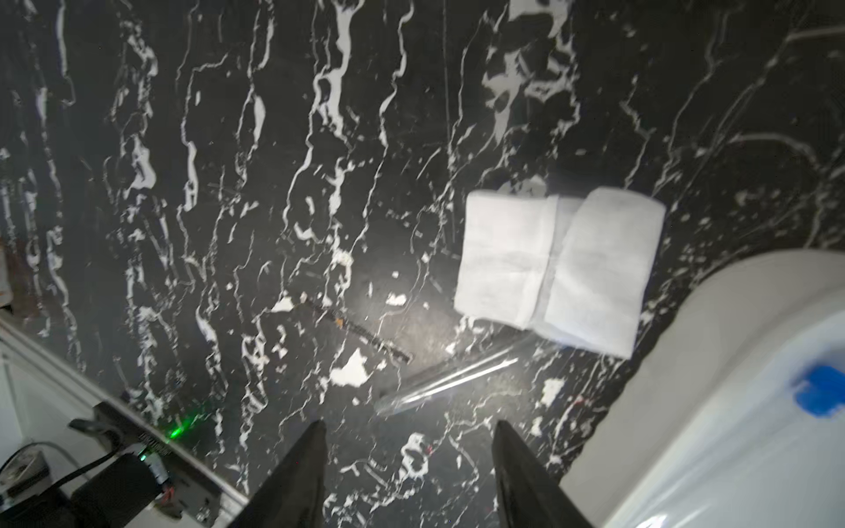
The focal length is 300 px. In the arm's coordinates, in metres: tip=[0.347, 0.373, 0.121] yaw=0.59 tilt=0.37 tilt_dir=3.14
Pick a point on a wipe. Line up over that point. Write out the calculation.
Wipe: at (558, 269)
Spot straight below the gripper: (460, 311)
Gap right in the picture ≈ 0.053 m
Gap up in the picture ≈ 0.032 m
Picture right, in the arm's axes = (cos(yaw), sin(yaw)) = (cos(0.59), sin(0.59)) = (0.831, 0.556)
Picture up, in the arm's axes = (-sin(yaw), cos(yaw)) = (-0.556, 0.831)
Move = gap right × picture right + gap up × picture up = 0.053 × (0.831, 0.556) + 0.032 × (-0.556, 0.831) = (0.026, 0.056) m
New position = tip + move = (0.347, 0.373) + (0.026, 0.056) = (0.373, 0.429) m
Distance to move = √(0.026² + 0.056²) = 0.062 m
Lined up before moving (within 0.02 m)? 0.062 ≥ 0.02, so no
